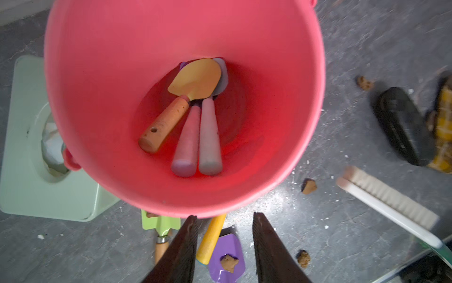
**In image pixel coordinates, with x growing rightward, does the brush at pixel [407, 213] have a smaller x value than the green hand trowel at pixel [162, 223]?**
no

**If you scanned the image starting at its left edge, which would you reach last, the green hand trowel at pixel [162, 223] or the brush at pixel [407, 213]?**
the brush

